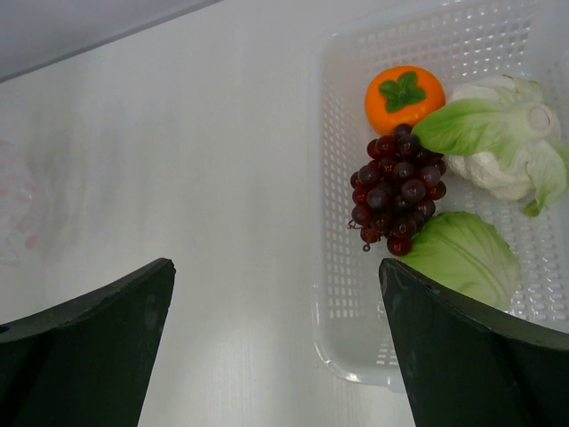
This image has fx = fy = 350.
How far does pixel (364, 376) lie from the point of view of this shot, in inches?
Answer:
10.8
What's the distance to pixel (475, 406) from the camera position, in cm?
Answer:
7.7
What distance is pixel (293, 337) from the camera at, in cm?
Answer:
40.7
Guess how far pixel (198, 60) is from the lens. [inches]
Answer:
22.7
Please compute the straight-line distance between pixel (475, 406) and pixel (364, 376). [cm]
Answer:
21.5
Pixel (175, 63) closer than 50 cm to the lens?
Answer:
no
